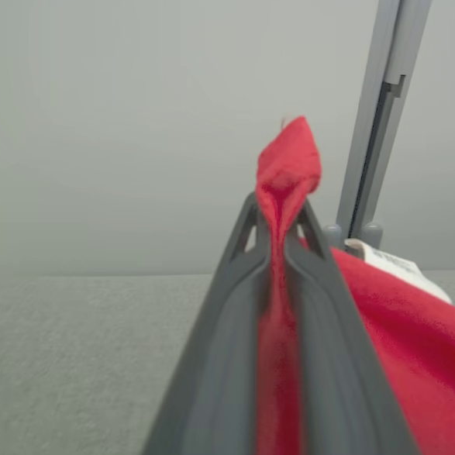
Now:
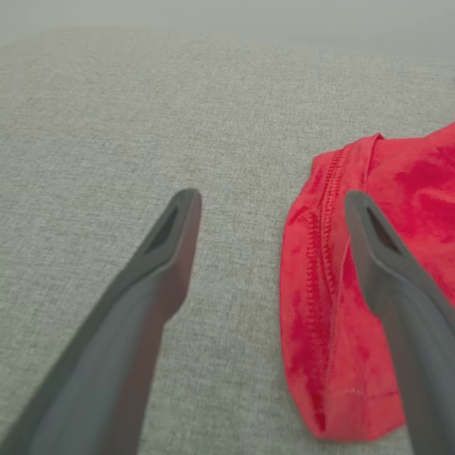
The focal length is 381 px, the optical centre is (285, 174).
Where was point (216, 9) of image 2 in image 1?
[76, 189]
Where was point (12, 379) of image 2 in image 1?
out of view
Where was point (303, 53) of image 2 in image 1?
[149, 343]
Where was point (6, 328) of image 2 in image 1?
out of view
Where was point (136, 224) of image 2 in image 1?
out of view
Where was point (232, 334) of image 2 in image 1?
out of view
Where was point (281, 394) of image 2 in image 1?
out of view
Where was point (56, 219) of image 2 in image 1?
out of view
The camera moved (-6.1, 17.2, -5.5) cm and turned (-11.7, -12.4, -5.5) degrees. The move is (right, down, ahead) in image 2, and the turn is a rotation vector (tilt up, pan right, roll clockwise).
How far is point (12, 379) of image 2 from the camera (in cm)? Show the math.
Same point in image 1: out of view, so can't triangulate
Depth by eye: about 12.6 cm
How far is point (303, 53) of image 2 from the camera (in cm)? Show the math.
Same point in image 1: (149, 343)
Lens distortion: small
With the camera's turn undone = (149, 343) rotated by (11.7, 12.4, 5.5) degrees = (232, 242)
Parallax in y = 242 - 53 = 189 px
Pixels from centre = 242 - 174 = 68 px
Depth = (focal length * move down - pixels from centre * move ahead) / parallax = (381 * 17.2 - 68 * (-5.5)) / 189 = (6553.2 - (-374)) / 189 = 6927.2 / 189 = 36.7 cm
